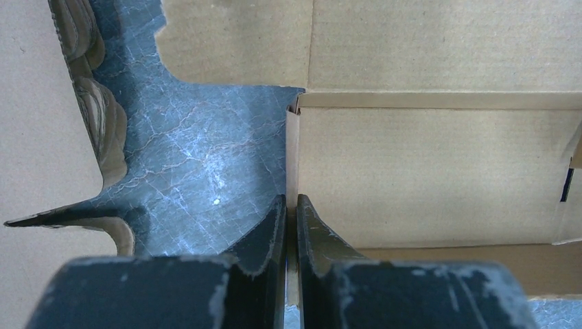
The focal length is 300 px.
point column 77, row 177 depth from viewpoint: 0.14 m
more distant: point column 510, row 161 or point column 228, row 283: Point column 510, row 161
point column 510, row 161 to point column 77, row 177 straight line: 0.24 m
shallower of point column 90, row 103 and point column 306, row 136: Point column 90, row 103
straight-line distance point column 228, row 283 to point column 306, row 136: 0.14 m
